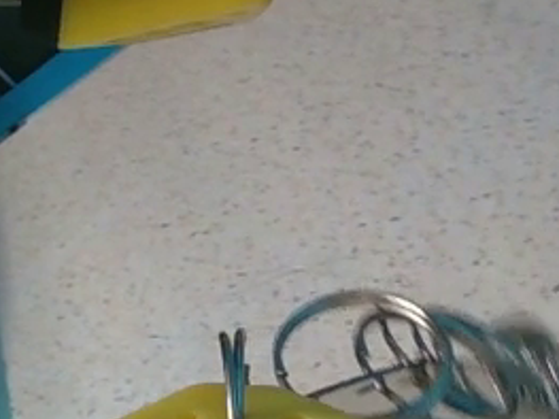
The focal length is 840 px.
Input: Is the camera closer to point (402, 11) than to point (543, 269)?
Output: No.
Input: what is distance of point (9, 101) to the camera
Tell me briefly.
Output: From the lens, point (9, 101) is about 73.6 cm away.
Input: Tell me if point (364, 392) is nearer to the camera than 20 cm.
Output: No.
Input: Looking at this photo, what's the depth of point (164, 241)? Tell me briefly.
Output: The scene depth at point (164, 241) is 52.6 cm.
